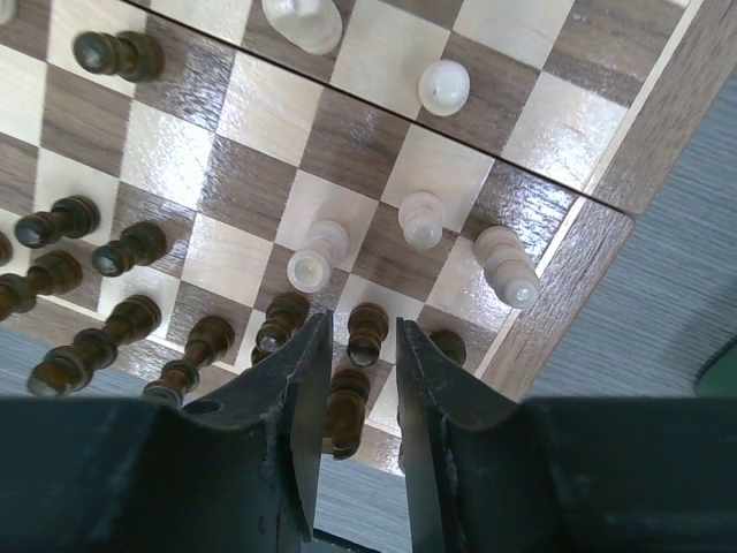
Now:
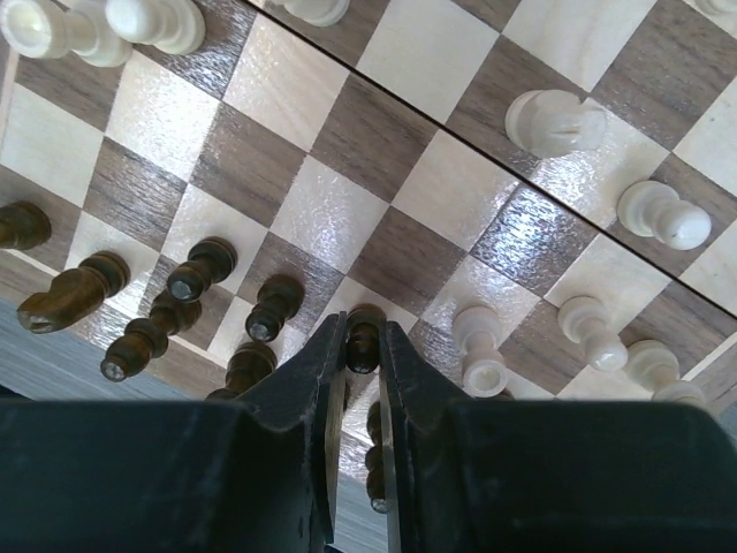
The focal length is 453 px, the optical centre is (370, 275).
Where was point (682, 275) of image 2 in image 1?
[503, 154]
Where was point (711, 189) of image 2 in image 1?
[501, 62]
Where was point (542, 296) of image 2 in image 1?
[380, 199]
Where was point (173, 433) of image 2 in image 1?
on the gripper
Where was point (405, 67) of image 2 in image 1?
out of view
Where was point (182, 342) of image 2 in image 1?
[75, 305]
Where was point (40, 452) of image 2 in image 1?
on the gripper
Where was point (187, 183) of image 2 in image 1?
[41, 146]
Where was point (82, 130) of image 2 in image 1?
out of view
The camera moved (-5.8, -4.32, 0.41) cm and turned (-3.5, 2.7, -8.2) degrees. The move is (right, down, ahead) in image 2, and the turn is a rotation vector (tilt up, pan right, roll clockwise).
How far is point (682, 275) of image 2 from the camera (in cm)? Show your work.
In image 1: (503, 154)
Lens distortion: small
With the camera's turn undone = (503, 154) rotated by (3.5, -2.7, 8.2) degrees = (500, 145)
Parallax in x = 500 - 682 = -182 px
Pixels from centre = 500 - 370 = 130 px
Depth = (focal length × move right - pixels from centre × move ahead) / parallax = (453 × (-5.8) - 130 × 0.41) / (-182) = (-2627.4 - 53.3) / (-182) = -2680.7 / (-182) = 14.7 cm
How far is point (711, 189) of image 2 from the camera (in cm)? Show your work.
In image 1: (501, 62)
Lens distortion: small
With the camera's turn undone = (501, 62) rotated by (3.5, -2.7, 8.2) degrees = (513, 51)
Parallax in x = 513 - 711 = -198 px
Pixels from centre = 513 - 370 = 143 px
Depth = (focal length × move right - pixels from centre × move ahead) / parallax = (453 × (-5.8) - 143 × 0.41) / (-198) = (-2627.4 - 58.63) / (-198) = -2686.03 / (-198) = 13.6 cm
